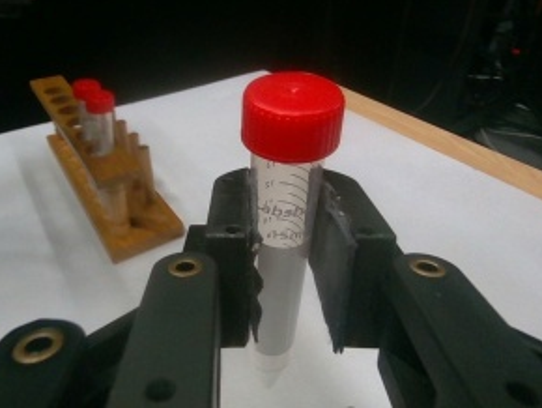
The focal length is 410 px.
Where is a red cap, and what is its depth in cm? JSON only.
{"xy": [294, 102], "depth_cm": 6.7}
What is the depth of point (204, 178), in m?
0.445
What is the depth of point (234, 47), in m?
1.411
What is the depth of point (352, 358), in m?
0.269
